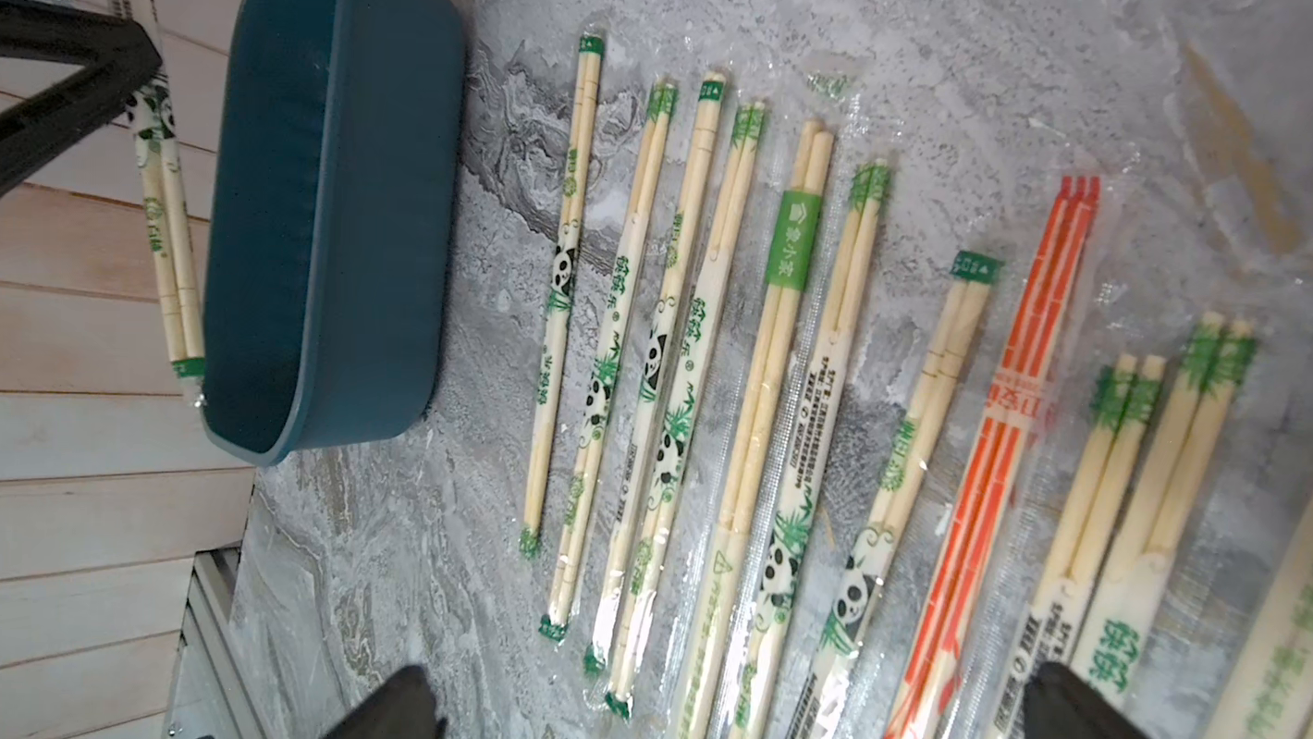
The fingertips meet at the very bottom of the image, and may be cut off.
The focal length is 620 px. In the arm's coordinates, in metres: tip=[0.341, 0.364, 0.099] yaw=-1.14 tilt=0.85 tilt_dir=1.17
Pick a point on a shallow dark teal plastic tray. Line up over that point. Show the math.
Shallow dark teal plastic tray: at (342, 104)
Where the gripper would land: (935, 601)
Offset right in the image ≈ -0.220 m
Offset up in the image ≈ 0.165 m
Image right, in the arm's axes = (cos(yaw), sin(yaw)) = (cos(-1.14), sin(-1.14)) = (0.418, -0.909)
Image up, in the arm's axes = (-sin(yaw), cos(yaw)) = (0.909, 0.418)
Move = offset right × image right + offset up × image up = -0.220 × (0.418, -0.909) + 0.165 × (0.909, 0.418) = (0.058, 0.269) m
Goal = tip + move = (0.341, 0.364) + (0.058, 0.269) = (0.399, 0.633) m
Length of the move = √(0.058² + 0.269²) = 0.275 m
Lined up before moving (within 0.02 m)? 0.275 ≥ 0.02, so no
